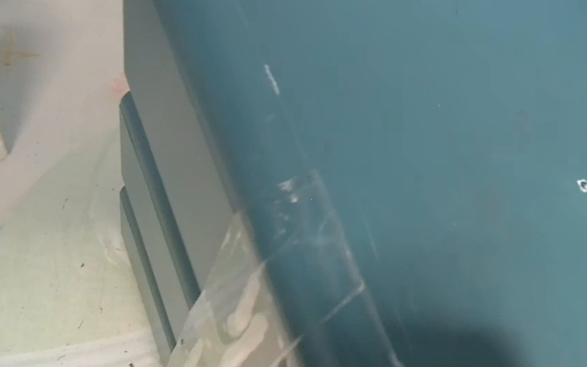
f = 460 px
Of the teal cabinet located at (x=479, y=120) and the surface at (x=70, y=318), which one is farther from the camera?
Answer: surface at (x=70, y=318)
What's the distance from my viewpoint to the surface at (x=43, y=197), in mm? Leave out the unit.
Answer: 311
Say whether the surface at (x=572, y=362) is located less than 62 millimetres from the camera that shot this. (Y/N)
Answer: N
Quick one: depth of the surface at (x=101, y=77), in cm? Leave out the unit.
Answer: 34.8
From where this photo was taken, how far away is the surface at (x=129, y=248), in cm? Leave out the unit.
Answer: 28.2
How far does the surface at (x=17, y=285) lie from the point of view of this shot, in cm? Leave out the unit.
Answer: 29.3
